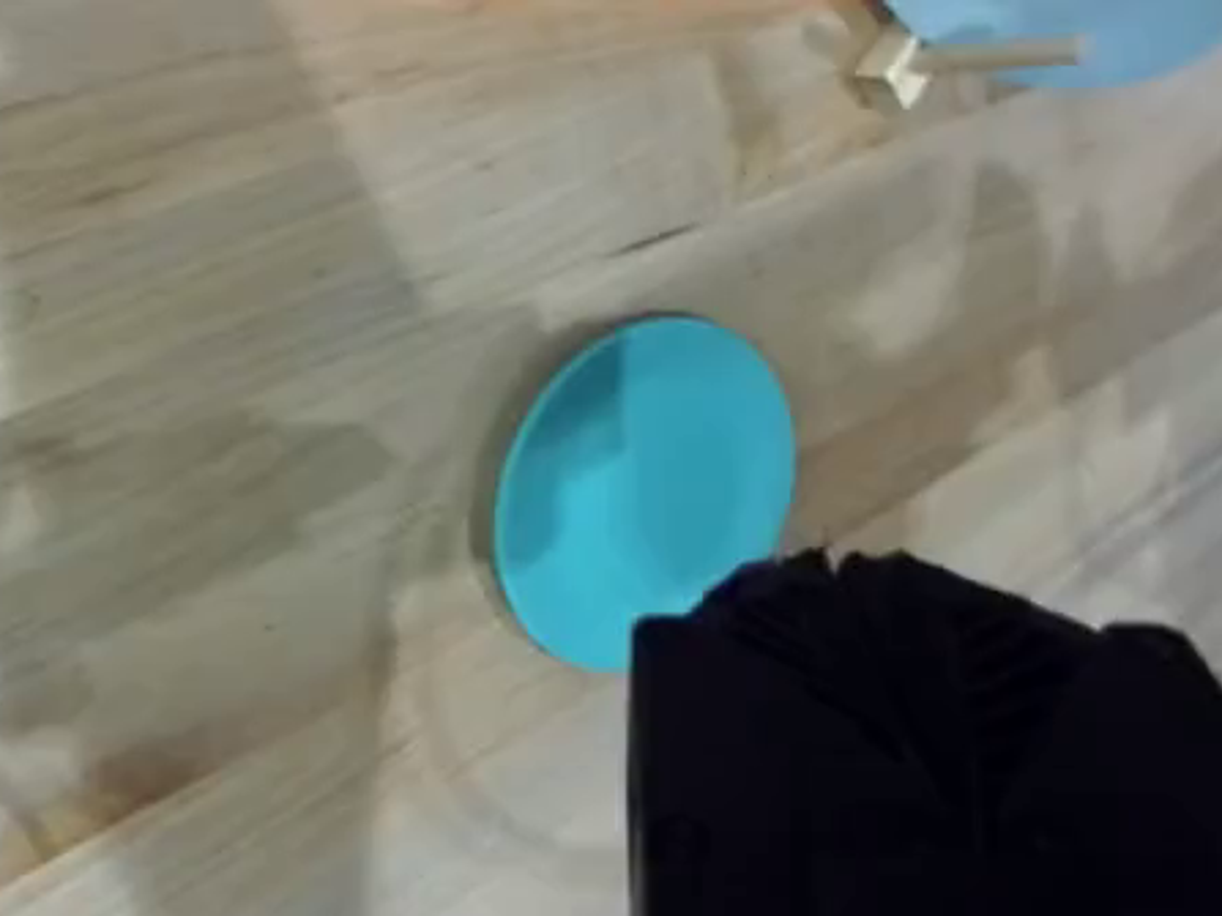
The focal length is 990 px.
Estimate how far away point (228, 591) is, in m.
0.25
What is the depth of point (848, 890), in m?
0.11
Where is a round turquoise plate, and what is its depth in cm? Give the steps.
Location: (643, 501)
Endpoints: (503, 588), (773, 375)
Size in pixels = sqrt((773 - 503)^2 + (588 - 375)^2) = 344 px
Actual size: about 11.2 cm
Depth = focal length * actual size / size in pixels = 990 * 11.2 / 344 = 32.2 cm
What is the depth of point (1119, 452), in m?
0.48
